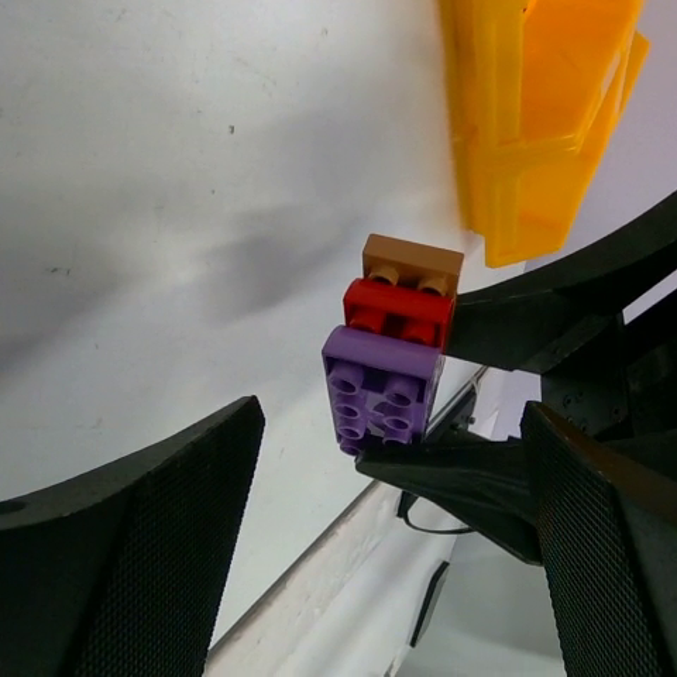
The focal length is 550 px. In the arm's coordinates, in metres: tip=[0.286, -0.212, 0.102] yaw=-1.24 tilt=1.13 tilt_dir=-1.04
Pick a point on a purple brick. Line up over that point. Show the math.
Purple brick: at (381, 377)
Going straight down, the gripper lands at: (133, 312)
Offset right in the image ≈ 0.012 m
Offset up in the image ≈ -0.002 m
Image right, in the arm's axes = (cos(yaw), sin(yaw)) = (cos(-1.24), sin(-1.24)) = (0.325, -0.946)
Image up, in the arm's axes = (-sin(yaw), cos(yaw)) = (0.946, 0.325)
Move = offset right × image right + offset up × image up = 0.012 × (0.325, -0.946) + (-0.002) × (0.946, 0.325) = (0.002, -0.012) m
New position = tip + move = (0.286, -0.212) + (0.002, -0.012) = (0.288, -0.224) m
Distance to move = √(0.002² + (-0.012)²) = 0.012 m
Lined up before moving (within 0.02 m)? 0.012 < 0.02, so yes
